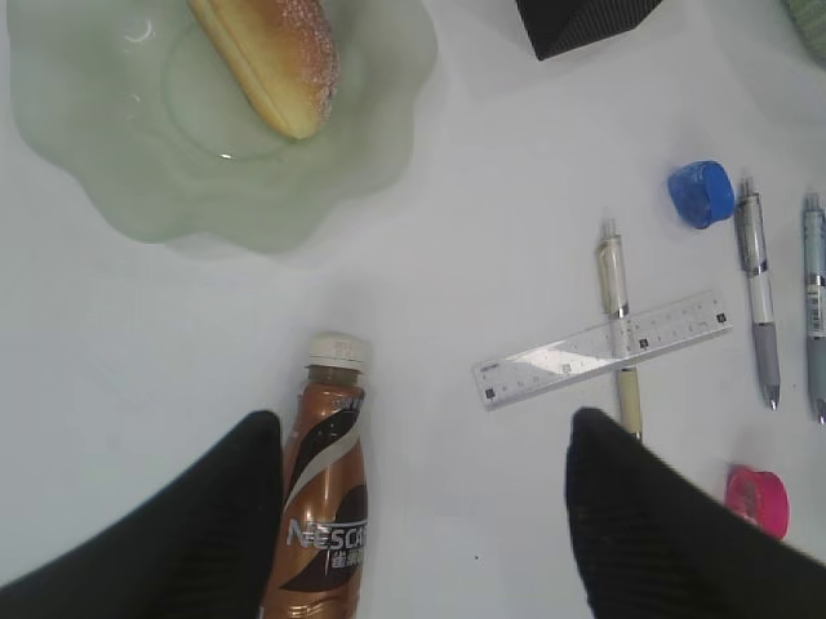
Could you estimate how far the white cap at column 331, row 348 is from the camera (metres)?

0.349 metres

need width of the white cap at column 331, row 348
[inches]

0.7 inches

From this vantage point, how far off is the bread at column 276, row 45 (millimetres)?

332 millimetres

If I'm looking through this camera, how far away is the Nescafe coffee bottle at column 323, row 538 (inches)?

12.7 inches

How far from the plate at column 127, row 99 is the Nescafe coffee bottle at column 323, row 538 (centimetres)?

26.7 centimetres

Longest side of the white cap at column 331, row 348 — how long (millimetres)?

34 millimetres

